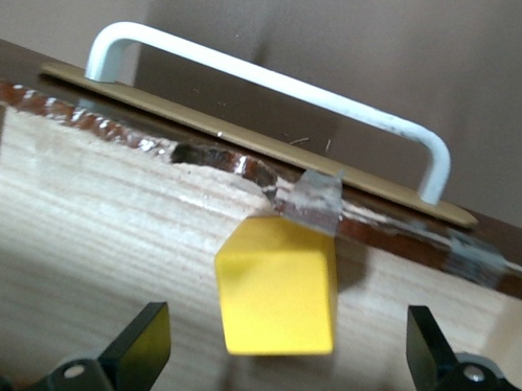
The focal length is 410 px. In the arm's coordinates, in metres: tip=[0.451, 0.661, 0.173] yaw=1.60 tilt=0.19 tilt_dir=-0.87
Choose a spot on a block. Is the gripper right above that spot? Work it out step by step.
Block: pixel (276, 285)
Spot straight below the gripper: (295, 304)
Error right in the picture ~ -0.008 m
Error up in the picture ~ 0.007 m
Picture right, in the arm's axes = (cos(yaw), sin(yaw)) = (cos(1.60), sin(1.60)) = (-0.029, 1.000)
Picture up, in the arm's axes = (-sin(yaw), cos(yaw)) = (-1.000, -0.029)
Move = error right * picture right + error up * picture up = -0.008 * (-0.029, 1.000) + 0.007 * (-1.000, -0.029) = (-0.007, -0.008) m
Goal = tip + move = (0.451, 0.661) + (-0.007, -0.008) = (0.444, 0.653) m
Distance to move = sqrt((-0.007)**2 + (-0.008)**2) = 0.011 m
Lined up (within 0.02 m)? 0.011 < 0.02, so yes
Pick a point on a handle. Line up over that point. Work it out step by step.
Handle: pixel (288, 87)
Spot straight below the gripper: (295, 304)
Error right in the picture ~ -0.005 m
Error up in the picture ~ 0.089 m
Picture right, in the arm's axes = (cos(yaw), sin(yaw)) = (cos(1.60), sin(1.60)) = (-0.029, 1.000)
Picture up, in the arm's axes = (-sin(yaw), cos(yaw)) = (-1.000, -0.029)
Move = error right * picture right + error up * picture up = -0.005 * (-0.029, 1.000) + 0.089 * (-1.000, -0.029) = (-0.089, -0.008) m
Goal = tip + move = (0.451, 0.661) + (-0.089, -0.008) = (0.362, 0.653) m
Distance to move = sqrt((-0.089)**2 + (-0.008)**2) = 0.089 m
Already lined up (within 0.02 m)? 0.089 >= 0.02, so no
